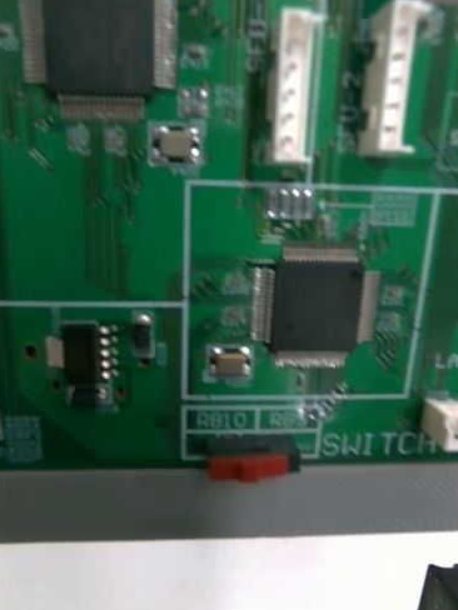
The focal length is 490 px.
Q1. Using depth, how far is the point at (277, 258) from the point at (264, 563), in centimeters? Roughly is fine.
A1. Best guess: 19 centimetres.

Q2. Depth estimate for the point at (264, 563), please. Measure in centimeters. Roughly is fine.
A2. Its depth is about 21 centimetres.

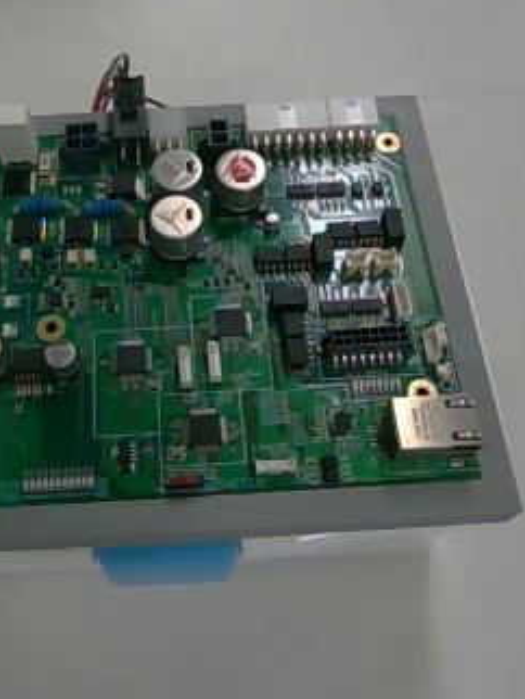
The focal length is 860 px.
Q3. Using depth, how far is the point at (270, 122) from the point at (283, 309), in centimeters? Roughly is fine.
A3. Best guess: 7 centimetres.

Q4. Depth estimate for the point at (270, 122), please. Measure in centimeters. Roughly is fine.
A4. Its depth is about 31 centimetres.

